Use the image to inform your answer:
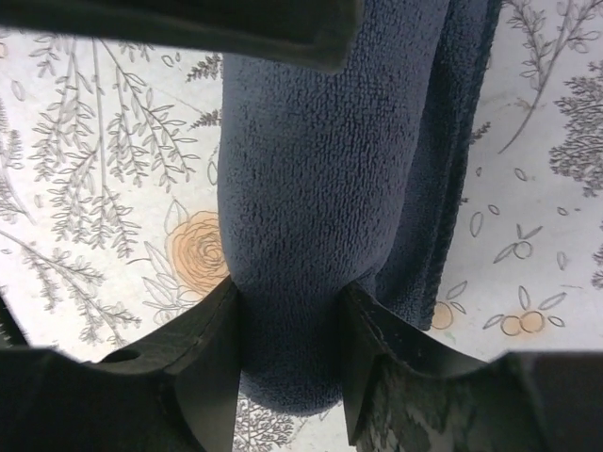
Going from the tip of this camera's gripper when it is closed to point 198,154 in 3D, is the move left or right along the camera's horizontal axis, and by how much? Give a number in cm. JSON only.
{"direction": "left", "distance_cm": 3.8}

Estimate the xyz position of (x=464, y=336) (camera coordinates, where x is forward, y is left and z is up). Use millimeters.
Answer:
(172, -69, -47)

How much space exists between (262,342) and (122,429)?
7.4cm

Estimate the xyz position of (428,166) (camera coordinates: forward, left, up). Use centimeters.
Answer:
(14.0, -4.3, 2.0)

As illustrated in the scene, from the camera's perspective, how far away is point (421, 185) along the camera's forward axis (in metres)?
0.140

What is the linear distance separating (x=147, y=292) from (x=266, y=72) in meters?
0.126

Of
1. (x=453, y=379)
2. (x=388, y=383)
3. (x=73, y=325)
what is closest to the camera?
(x=453, y=379)

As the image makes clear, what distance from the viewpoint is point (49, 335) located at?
20.0 cm

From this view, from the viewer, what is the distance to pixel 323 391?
0.129m

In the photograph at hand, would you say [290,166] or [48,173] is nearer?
[290,166]

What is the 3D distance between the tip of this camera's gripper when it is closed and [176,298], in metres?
0.065

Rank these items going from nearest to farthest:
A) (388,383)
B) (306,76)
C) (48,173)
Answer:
(388,383), (306,76), (48,173)

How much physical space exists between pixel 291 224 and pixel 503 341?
11.6 cm

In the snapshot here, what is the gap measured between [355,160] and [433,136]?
46mm

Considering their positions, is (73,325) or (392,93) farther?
(73,325)

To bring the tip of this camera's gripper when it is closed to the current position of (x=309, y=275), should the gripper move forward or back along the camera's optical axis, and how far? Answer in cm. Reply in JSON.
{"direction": "back", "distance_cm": 3.4}

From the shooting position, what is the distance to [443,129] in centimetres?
13.6

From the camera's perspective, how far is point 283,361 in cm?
12.3

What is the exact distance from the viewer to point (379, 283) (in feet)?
0.477

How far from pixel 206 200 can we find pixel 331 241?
7.6cm

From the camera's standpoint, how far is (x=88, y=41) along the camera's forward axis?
0.158m

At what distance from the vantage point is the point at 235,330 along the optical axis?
11.3 centimetres

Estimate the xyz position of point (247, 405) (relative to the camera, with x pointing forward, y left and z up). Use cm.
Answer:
(19.6, 2.6, -8.7)

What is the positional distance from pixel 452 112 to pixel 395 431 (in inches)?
4.15

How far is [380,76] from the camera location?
10.1 cm

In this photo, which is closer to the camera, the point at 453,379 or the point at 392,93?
the point at 453,379

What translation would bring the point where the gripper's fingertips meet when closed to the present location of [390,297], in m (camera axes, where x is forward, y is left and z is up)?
(0.000, -0.036, -0.007)
